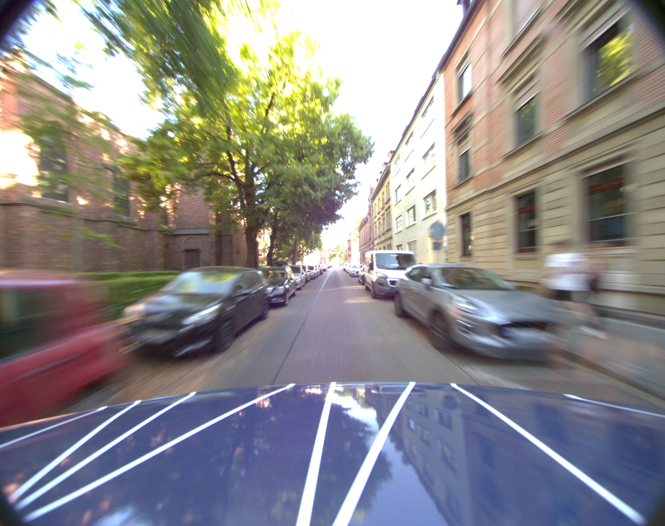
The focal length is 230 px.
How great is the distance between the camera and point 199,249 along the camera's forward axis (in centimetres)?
2635

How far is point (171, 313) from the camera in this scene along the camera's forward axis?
3.87m

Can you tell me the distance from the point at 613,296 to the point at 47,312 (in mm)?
7645

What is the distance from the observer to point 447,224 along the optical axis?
1247 centimetres

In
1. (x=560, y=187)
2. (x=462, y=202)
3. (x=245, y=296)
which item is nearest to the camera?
(x=245, y=296)

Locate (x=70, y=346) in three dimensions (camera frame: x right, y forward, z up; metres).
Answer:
(-2.21, 1.96, -0.68)

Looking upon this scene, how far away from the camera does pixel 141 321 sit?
12.4 ft

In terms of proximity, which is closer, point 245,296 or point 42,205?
point 245,296

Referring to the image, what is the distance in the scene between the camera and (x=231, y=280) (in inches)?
204

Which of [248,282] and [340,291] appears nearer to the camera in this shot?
[248,282]

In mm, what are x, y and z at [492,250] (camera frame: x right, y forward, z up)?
(6217, 9129, 583)

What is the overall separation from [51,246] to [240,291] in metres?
19.0

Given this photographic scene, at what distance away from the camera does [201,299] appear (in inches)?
174

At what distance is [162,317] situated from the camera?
12.5 feet

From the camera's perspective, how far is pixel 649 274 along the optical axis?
4585 mm

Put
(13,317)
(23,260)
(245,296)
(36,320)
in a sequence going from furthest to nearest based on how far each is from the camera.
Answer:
(23,260), (245,296), (36,320), (13,317)

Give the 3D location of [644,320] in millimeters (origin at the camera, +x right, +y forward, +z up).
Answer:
(6198, 4652, -1098)

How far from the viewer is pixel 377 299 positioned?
10.4 meters

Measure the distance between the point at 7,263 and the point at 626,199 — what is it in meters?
26.6

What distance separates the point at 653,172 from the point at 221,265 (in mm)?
29989

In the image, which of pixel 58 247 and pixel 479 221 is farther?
pixel 58 247

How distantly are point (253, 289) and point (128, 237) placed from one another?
72.3ft

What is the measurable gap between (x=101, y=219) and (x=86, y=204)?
4.25 feet
